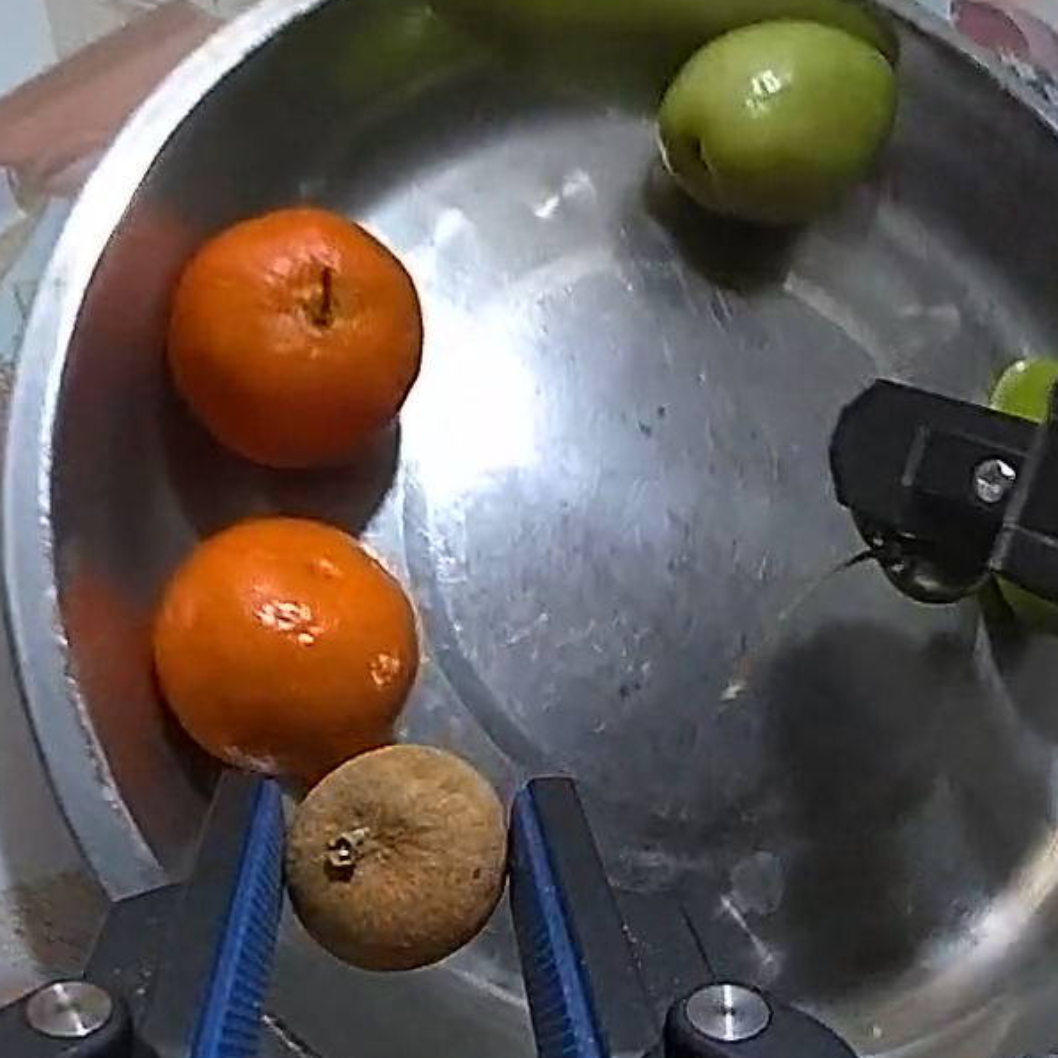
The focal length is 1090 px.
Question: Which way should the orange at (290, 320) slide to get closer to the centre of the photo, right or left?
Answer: right

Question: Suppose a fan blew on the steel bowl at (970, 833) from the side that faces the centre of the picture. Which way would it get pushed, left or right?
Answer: right

